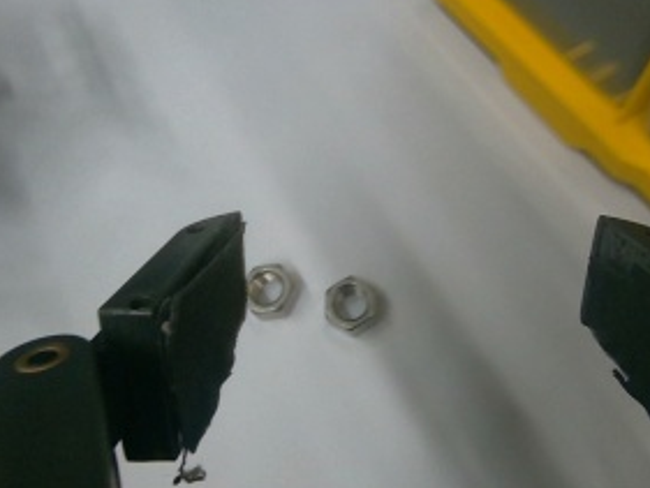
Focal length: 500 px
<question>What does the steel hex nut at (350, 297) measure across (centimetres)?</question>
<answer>2.2 centimetres.</answer>
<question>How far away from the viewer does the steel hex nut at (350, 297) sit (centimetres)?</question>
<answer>21.4 centimetres.</answer>
